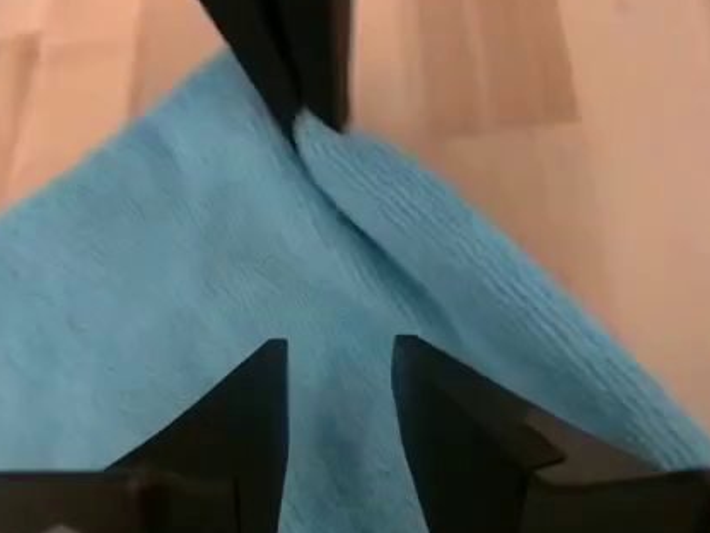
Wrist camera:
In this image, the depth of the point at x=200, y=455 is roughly 0.060 metres.
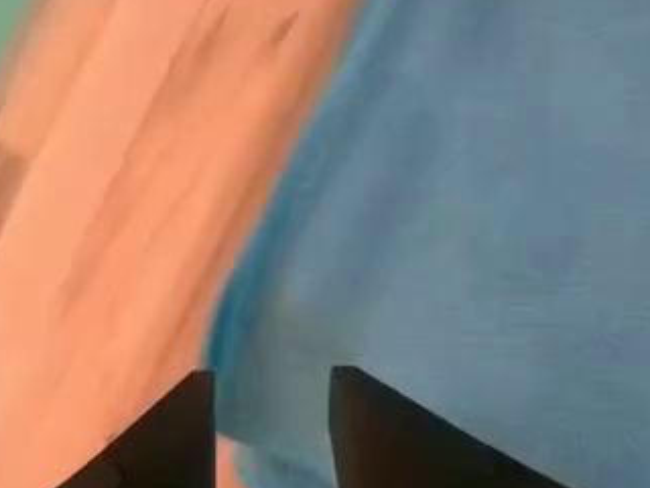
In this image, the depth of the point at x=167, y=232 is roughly 0.198 metres.
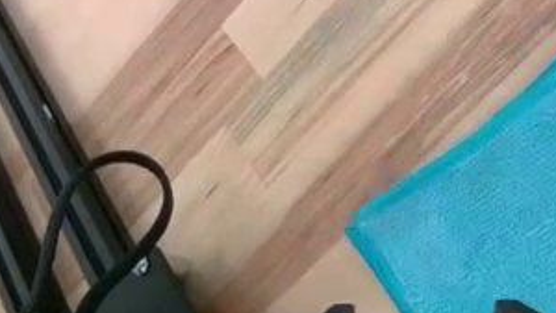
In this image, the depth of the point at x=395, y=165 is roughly 0.238 metres.
